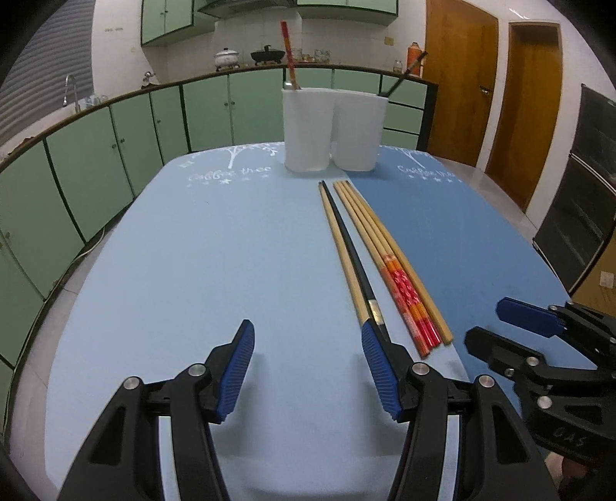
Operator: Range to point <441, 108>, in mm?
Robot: About 1785 millimetres.
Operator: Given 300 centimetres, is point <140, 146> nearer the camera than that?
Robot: Yes.
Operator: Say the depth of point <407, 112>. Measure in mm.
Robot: About 1477 millimetres.
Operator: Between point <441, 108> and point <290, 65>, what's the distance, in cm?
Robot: About 252.3 centimetres.
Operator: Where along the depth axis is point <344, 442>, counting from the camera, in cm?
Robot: About 9.8 centimetres.
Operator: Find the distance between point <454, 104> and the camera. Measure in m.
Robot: About 1.713 metres.
